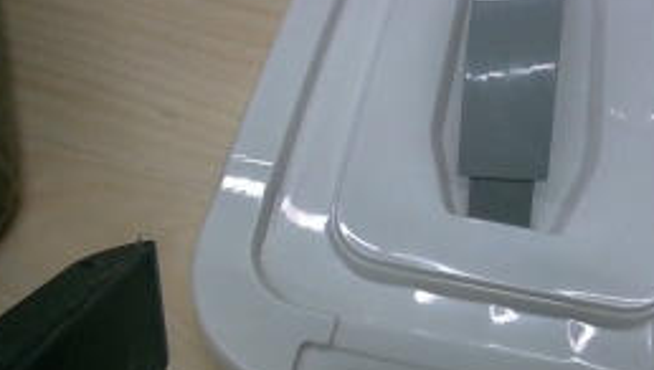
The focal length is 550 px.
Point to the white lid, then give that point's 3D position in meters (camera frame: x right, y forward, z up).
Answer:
(525, 173), at (0.053, 0.144, 0.003)

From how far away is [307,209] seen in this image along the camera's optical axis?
16.5 centimetres

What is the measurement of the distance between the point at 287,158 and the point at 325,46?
0.05 meters

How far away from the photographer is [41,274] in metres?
0.17

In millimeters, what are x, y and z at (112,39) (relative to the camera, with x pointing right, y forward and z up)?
(-81, 223, 55)

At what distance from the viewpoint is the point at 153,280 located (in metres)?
0.08

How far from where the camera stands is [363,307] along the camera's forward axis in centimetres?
14.8

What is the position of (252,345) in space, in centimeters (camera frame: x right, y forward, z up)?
(-1.9, 14.1, -4.1)

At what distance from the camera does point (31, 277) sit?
172mm

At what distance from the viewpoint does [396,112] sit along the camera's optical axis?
0.601 ft

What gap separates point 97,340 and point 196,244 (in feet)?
0.30

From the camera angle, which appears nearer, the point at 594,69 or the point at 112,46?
the point at 594,69

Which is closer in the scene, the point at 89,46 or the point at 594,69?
the point at 594,69

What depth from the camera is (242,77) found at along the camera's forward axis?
0.676 ft

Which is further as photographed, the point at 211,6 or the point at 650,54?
the point at 211,6

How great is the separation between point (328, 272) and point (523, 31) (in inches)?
3.33

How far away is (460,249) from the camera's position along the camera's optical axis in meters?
0.15

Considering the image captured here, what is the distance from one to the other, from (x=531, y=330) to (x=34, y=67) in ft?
0.65
